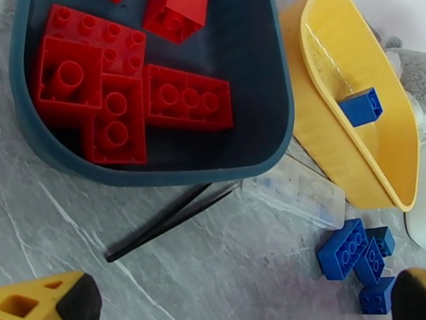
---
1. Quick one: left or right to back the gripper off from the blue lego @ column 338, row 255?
Left.
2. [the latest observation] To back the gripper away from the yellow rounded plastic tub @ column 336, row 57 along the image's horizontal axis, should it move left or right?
Left.
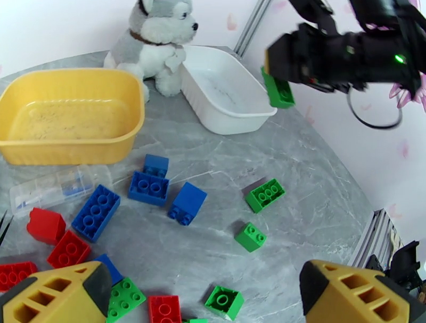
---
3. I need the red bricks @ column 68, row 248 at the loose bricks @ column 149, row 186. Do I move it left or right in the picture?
Right.
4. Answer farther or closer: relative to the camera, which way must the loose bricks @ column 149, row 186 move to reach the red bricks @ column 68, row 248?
Closer.
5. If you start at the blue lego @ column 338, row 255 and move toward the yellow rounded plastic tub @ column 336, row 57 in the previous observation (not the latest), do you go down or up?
Up.
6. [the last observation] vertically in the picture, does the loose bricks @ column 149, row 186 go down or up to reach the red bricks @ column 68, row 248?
Down.
